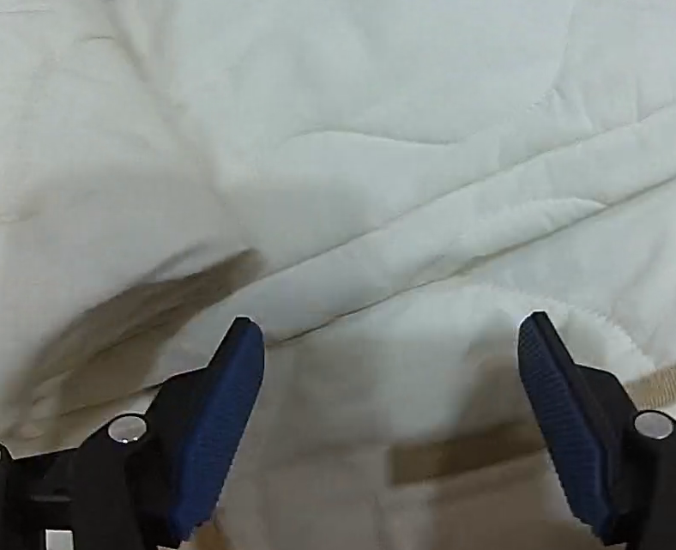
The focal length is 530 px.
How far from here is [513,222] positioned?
0.117m

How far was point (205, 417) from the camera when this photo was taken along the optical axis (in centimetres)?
8.3

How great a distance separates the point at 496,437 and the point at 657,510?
56mm

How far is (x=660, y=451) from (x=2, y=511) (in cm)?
9.2

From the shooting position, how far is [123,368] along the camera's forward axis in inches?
5.03

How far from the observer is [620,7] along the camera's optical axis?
0.126m

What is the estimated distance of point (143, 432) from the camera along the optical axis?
0.076 metres

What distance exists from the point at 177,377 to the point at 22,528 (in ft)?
0.133

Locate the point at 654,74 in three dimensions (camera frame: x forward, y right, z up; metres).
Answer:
(0.113, 0.082, 0.050)

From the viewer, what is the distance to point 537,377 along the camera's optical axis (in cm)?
9.4

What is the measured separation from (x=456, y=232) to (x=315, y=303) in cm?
3.6

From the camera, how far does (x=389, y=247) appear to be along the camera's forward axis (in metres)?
0.118

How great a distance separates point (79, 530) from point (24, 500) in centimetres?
1.8

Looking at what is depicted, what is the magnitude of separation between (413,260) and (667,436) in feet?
0.224

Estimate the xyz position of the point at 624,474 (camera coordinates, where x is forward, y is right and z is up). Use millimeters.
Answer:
(65, 40, -31)

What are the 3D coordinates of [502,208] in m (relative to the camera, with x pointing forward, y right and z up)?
(0.116, 0.037, 0.015)

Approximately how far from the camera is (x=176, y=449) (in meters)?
0.075

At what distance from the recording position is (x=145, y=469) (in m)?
0.072
